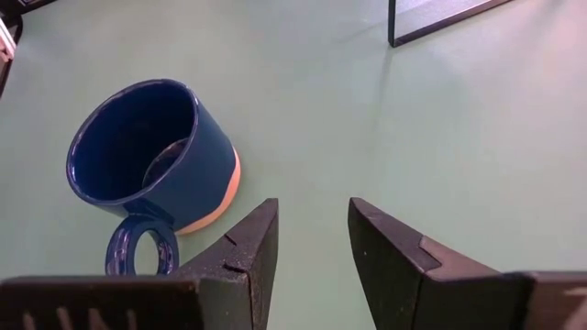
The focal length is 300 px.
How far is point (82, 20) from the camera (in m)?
0.501
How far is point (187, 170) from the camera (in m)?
0.201
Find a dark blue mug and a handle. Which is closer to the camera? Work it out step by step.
Dark blue mug: at (153, 165), depth: about 28.5 cm
Handle: at (139, 224), depth: about 19.5 cm
Compare the depths: 19.5 < 28.5
Answer: handle
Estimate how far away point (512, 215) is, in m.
0.207
